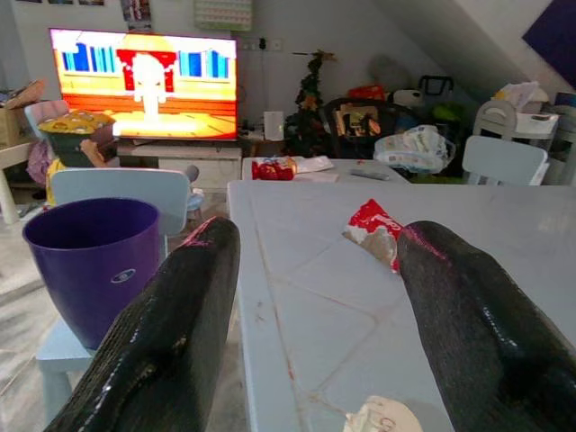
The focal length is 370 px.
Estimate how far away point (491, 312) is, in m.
0.063
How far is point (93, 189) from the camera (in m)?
0.995
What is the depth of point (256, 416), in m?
0.227
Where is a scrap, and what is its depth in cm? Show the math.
Position in the image: (382, 419)
Opposite edges: (346, 414), (413, 414)
Size in the image = 413 − 346 = 67 px
Physical size ≈ 4.1 cm
Depth = focal length × physical size / size in the image = 370 × 4.1 / 67 = 22.6 cm
